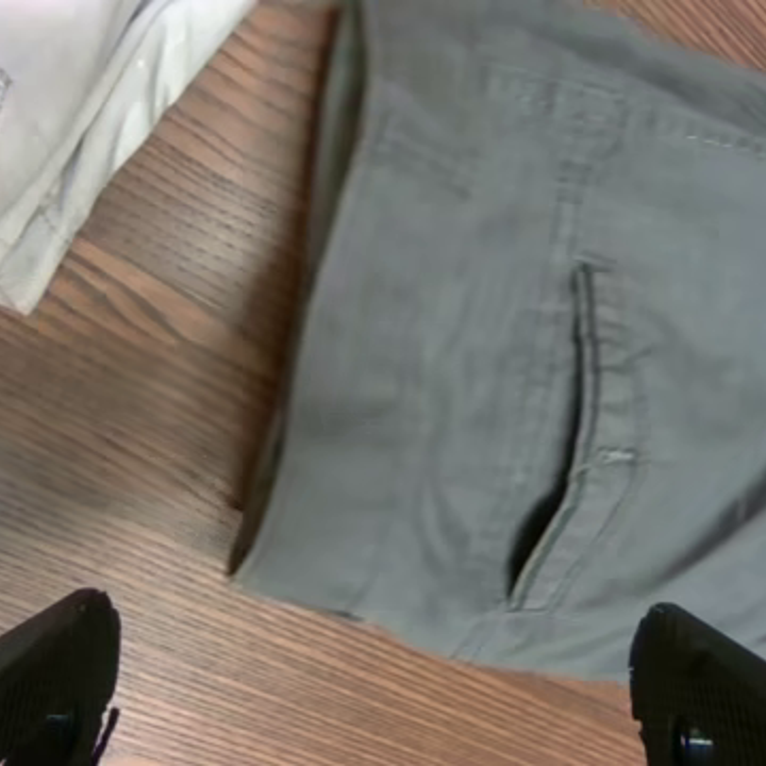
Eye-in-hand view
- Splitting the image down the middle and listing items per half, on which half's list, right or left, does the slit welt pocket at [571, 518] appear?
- right
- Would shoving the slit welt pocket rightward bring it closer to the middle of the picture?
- no
